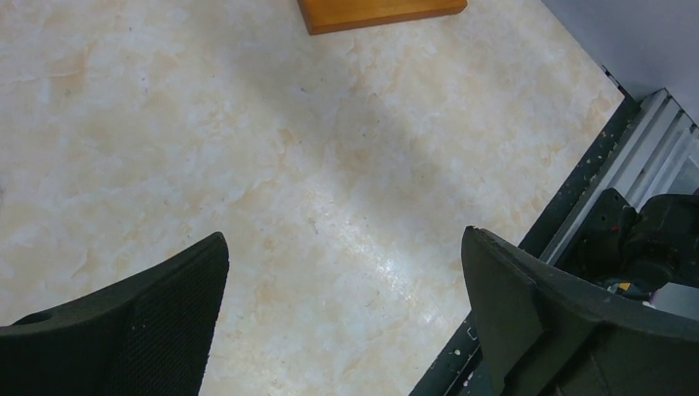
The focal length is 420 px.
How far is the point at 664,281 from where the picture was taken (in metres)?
0.404

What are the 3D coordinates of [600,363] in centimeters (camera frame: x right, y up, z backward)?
(4.2, -2.7, -7.0)

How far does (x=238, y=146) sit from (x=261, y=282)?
136 mm

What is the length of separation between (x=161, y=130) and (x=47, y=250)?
0.141 metres

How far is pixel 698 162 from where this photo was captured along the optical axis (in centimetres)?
62.7

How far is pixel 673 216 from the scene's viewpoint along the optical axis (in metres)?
0.405

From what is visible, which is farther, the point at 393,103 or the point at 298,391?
the point at 393,103

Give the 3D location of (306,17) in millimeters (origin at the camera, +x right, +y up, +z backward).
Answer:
(-48, 201, -462)

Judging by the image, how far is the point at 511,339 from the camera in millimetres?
107

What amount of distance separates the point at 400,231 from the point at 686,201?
0.282 meters

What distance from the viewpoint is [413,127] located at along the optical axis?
0.490m

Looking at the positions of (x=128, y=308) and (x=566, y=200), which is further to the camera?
(x=566, y=200)

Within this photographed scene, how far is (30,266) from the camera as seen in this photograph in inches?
13.80

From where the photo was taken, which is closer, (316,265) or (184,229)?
(184,229)

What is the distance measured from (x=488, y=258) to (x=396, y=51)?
42.8 centimetres

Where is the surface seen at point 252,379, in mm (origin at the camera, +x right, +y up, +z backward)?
(-89, -166, -387)

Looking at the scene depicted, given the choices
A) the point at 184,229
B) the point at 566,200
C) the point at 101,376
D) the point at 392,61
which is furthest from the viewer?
the point at 566,200

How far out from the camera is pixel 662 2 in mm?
558

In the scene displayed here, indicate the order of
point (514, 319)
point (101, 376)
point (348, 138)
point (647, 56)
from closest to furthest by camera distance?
point (101, 376) < point (514, 319) < point (348, 138) < point (647, 56)

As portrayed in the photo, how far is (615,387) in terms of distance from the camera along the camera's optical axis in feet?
0.218

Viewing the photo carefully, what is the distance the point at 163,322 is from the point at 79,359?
3.0 cm

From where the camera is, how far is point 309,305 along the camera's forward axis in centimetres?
41.6

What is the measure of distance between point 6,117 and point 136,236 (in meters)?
0.153
